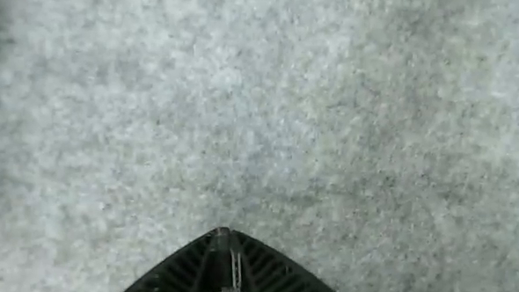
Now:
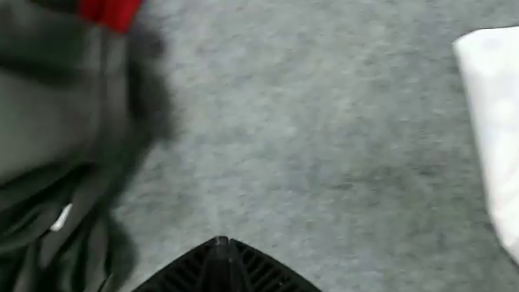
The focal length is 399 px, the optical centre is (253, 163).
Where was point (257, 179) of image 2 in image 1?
[149, 171]
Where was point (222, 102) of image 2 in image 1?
[102, 2]
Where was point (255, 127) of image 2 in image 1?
[162, 69]
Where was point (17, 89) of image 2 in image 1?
out of view
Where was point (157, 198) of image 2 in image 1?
out of view
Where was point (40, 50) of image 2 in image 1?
out of view
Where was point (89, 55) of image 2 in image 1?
out of view
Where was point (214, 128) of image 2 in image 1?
[78, 54]
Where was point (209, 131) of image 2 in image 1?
[68, 58]
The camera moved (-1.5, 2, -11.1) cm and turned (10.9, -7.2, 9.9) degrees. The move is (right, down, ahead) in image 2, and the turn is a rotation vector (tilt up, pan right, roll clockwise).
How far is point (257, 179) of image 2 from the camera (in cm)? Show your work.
Match in image 1: (149, 171)
Lens distortion: small
Corrected for the turn = (149, 171) rotated by (-10.9, 7.2, -9.9) degrees = (209, 260)
Parallax in y = 260 - 179 = 81 px
Pixels from centre = 260 - 163 = 97 px
Depth = (focal length × move down - pixels from centre × move ahead) / parallax = (399 × 2 - 97 × (-11.1)) / 81 = (798 - (-1076.7)) / 81 = 1874.7 / 81 = 23.1 cm
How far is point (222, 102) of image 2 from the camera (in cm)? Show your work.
Match in image 1: (102, 2)
Lens distortion: small
Corrected for the turn = (102, 2) rotated by (-10.9, 7.2, -9.9) degrees = (146, 110)
Parallax in x = 146 - 222 = -76 px
Pixels from centre = 146 - 253 = -107 px
Depth = (focal length × move right - pixels from centre × move ahead) / parallax = (399 × (-1.5) - (-107) × (-11.1)) / (-76) = (-598.5 - 1187.7) / (-76) = -1786.2 / (-76) = 23.5 cm
